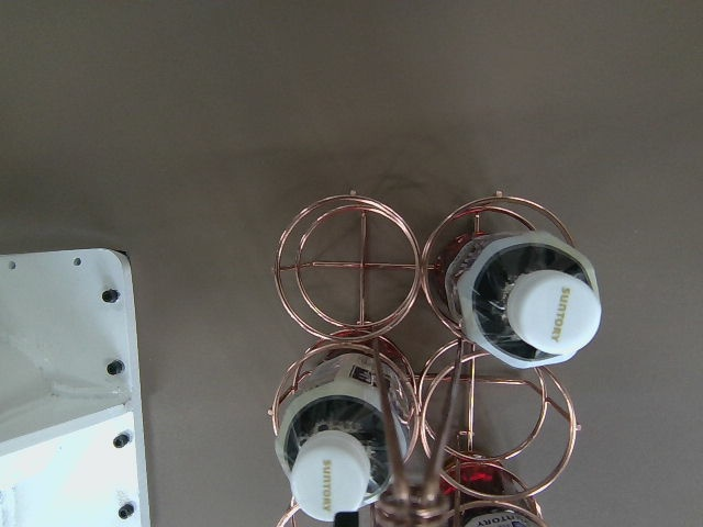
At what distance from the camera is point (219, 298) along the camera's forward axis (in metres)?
0.43

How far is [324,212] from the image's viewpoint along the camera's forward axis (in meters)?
0.41

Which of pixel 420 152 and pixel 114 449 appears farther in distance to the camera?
pixel 114 449

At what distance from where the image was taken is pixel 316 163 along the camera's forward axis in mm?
414

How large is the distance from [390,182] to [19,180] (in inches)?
12.73

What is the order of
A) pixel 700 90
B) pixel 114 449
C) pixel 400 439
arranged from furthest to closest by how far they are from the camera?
pixel 114 449 > pixel 700 90 > pixel 400 439

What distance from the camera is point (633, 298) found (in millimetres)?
390

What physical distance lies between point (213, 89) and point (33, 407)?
29.2 cm

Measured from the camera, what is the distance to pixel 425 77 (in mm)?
402

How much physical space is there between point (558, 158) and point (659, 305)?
13.6cm

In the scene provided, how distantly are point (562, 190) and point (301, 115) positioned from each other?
0.21 meters

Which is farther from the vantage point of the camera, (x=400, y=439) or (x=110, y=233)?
(x=110, y=233)

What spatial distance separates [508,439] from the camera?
405mm

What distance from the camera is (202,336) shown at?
43.1 cm

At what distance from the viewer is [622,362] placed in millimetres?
392

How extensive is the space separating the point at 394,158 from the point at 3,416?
353mm

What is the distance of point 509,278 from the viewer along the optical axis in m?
0.23

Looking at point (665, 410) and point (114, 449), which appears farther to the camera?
point (114, 449)

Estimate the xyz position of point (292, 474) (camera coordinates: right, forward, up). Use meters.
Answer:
(-0.025, 0.213, -0.087)

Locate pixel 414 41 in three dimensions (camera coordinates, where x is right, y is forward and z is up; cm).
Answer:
(4.9, 40.2, 17.7)

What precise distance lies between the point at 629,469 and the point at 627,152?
244 mm

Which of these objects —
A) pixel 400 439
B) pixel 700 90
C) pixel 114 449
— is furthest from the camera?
pixel 114 449

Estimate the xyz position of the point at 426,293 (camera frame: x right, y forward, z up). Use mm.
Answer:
(59, 401, -21)
